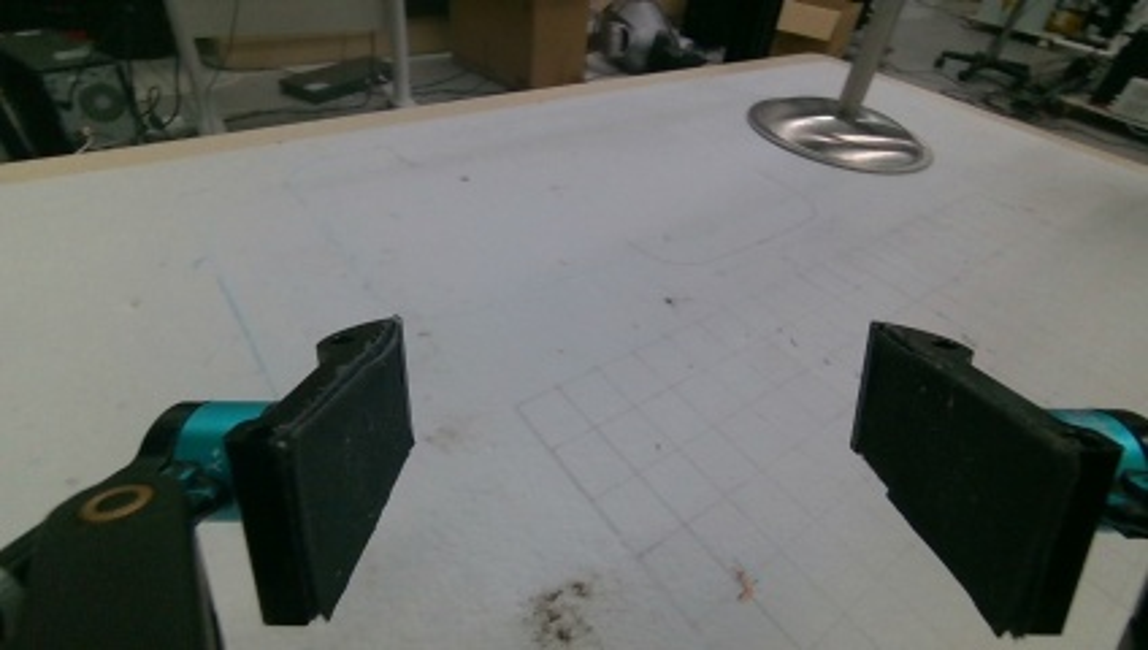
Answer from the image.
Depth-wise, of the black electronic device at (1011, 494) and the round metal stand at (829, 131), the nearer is the black electronic device.
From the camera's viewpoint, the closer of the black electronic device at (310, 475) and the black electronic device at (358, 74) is the black electronic device at (310, 475).
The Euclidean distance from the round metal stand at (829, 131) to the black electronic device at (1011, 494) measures 0.46 m.
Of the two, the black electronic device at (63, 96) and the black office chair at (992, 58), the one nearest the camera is the black electronic device.
